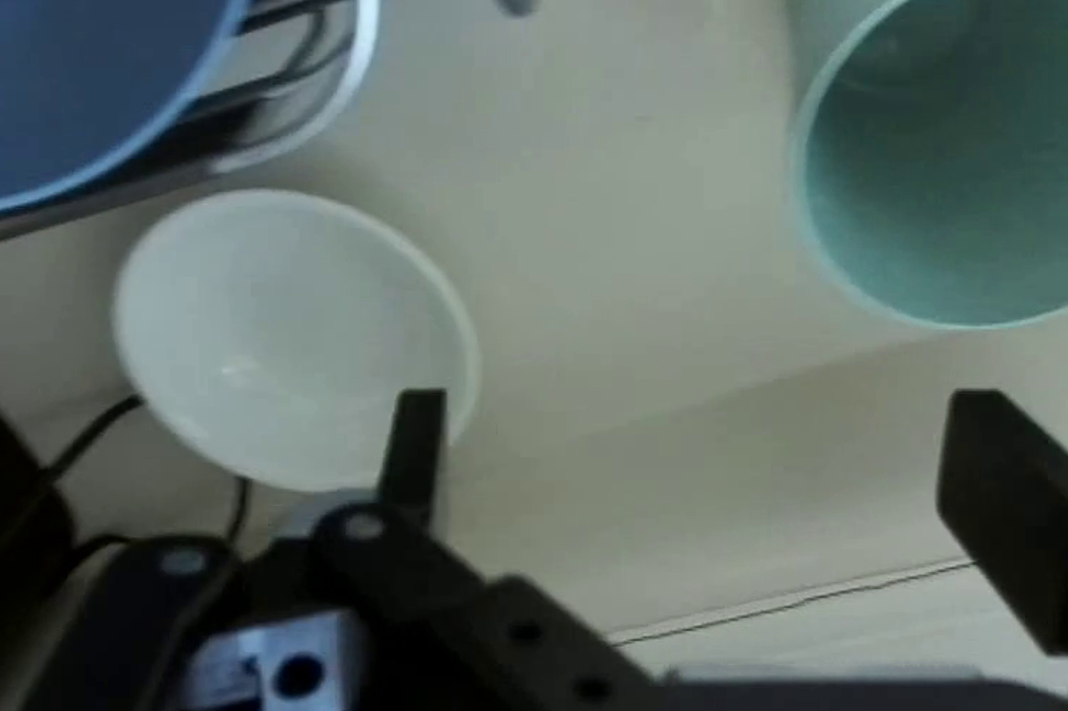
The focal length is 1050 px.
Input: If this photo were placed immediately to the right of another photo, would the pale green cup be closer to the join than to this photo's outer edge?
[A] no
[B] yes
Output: A
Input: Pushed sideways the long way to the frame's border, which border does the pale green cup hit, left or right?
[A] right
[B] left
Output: B
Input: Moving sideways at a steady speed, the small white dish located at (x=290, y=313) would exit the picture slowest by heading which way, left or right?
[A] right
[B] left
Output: A
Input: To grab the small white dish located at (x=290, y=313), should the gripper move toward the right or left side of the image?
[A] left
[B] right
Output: A
